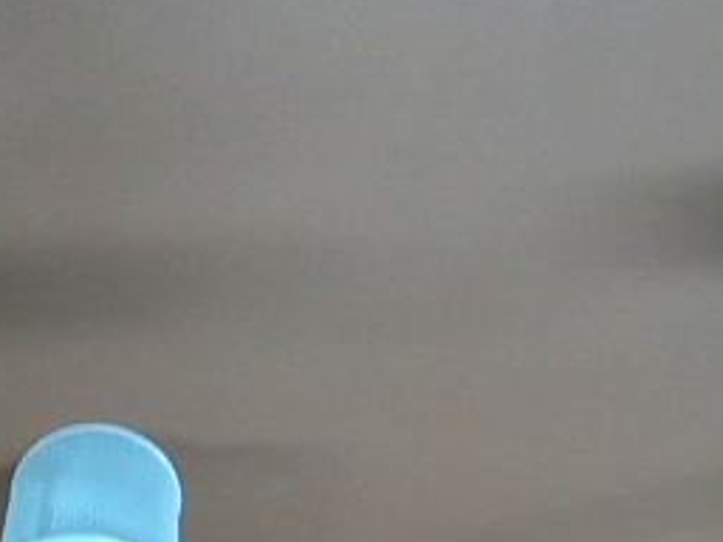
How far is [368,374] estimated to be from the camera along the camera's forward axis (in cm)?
51.4

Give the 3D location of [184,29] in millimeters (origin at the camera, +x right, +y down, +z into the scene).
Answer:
(-73, -98, 448)

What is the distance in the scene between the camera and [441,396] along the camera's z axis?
0.524m

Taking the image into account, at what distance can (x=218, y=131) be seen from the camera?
0.464 metres

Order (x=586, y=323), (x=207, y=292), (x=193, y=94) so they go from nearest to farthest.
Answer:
(x=193, y=94), (x=207, y=292), (x=586, y=323)

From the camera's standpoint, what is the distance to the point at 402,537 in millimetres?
548

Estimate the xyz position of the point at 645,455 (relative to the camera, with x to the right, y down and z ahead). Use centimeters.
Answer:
(13.8, 9.2, 55.3)

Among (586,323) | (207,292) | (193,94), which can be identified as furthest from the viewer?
(586,323)

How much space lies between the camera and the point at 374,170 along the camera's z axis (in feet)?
1.579

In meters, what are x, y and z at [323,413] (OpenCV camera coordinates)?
(-0.019, 0.068, 0.517)

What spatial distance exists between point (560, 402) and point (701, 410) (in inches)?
2.78

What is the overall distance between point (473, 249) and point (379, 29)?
0.107 metres

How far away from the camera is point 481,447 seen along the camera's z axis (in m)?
0.537

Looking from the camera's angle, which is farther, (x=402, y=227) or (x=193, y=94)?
(x=402, y=227)

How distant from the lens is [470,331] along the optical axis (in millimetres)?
515

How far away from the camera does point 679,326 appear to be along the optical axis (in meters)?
0.532

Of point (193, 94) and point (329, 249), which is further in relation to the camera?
point (329, 249)

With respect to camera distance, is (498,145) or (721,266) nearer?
(498,145)

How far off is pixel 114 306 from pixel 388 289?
0.124m

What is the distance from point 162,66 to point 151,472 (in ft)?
0.598

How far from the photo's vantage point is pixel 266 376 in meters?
0.506

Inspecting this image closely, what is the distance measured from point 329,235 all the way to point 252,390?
8.2 centimetres

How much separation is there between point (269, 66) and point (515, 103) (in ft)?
0.348
